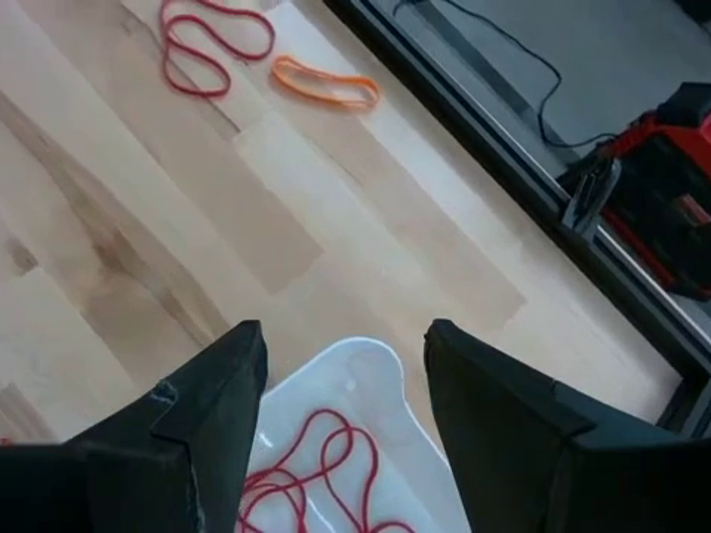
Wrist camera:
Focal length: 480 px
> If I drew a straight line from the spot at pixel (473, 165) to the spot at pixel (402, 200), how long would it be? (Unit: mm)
About 68 mm.
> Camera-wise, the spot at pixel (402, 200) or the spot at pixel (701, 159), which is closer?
That's the spot at pixel (402, 200).
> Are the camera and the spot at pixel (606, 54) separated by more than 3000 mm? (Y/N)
N
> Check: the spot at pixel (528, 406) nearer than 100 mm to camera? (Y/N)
Y
